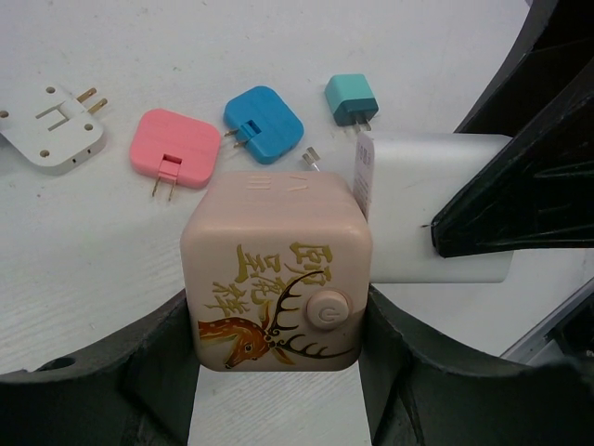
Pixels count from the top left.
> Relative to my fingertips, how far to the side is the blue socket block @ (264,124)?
2.4 centimeters to the left to line up with the blue socket block @ (264,124).
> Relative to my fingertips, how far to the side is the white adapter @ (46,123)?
17.8 centimeters to the left to line up with the white adapter @ (46,123).
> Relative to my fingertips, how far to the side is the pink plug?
9.3 centimeters to the left to line up with the pink plug.
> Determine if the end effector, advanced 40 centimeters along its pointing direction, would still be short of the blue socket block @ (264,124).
no
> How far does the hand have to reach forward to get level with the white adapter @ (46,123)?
About 15.1 centimeters along the axis.
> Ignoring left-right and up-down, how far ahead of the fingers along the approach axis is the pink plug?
Roughly 15.8 centimeters ahead of the tips.
